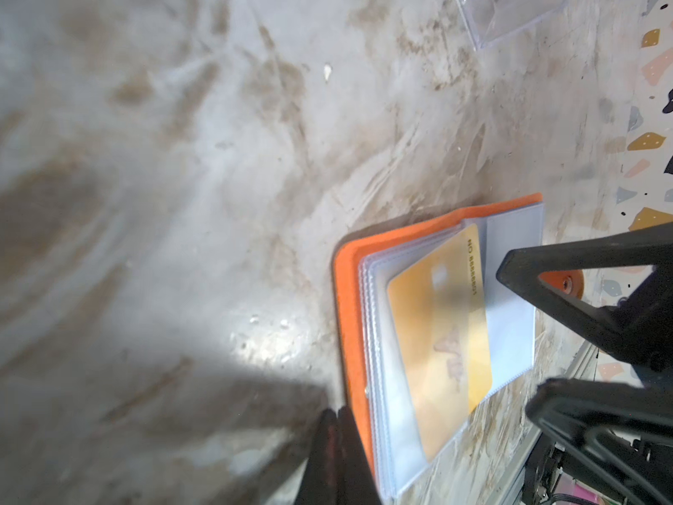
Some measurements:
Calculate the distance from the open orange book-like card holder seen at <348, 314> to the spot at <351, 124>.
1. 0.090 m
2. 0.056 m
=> 2
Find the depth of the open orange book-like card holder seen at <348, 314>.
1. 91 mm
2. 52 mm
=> 1
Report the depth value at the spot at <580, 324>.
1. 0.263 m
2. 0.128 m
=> 2
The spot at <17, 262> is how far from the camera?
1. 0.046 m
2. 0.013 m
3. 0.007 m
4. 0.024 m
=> 1
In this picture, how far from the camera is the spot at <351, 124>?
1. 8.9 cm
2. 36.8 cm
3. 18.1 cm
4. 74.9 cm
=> 1
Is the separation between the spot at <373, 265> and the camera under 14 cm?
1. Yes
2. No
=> 1
